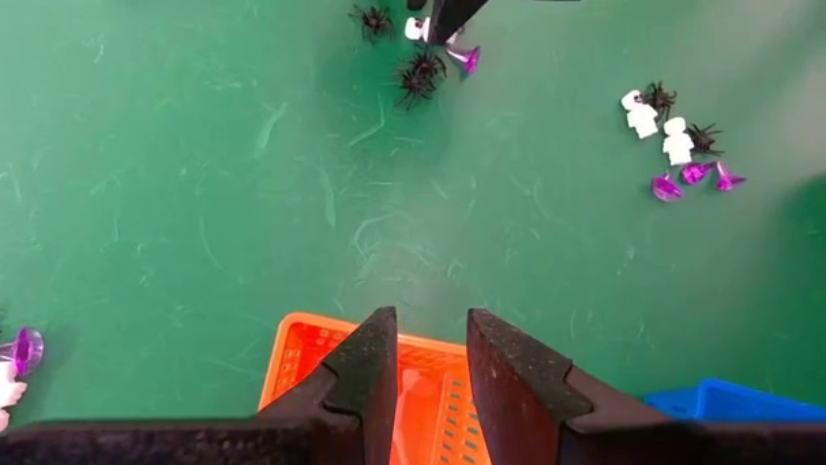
Along the camera's viewing axis, the orange tray seen at <439, 458> is 25.2 cm out.
Viewed through the wrist-mounted camera, the black spider seen at <379, 21> is displaced vertically from the gripper's boresight by 10.0 cm up.
Along where the gripper points, the separation between its tips and the black spider seen at <379, 21> is 24.2 cm.
Laterally, the black spider seen at <379, 21> lies away from the gripper tips by 2.1 cm left.
Aiming the tool tip at the orange tray seen at <439, 458> without moving forward requires 1.6 cm right and 14.3 cm down.
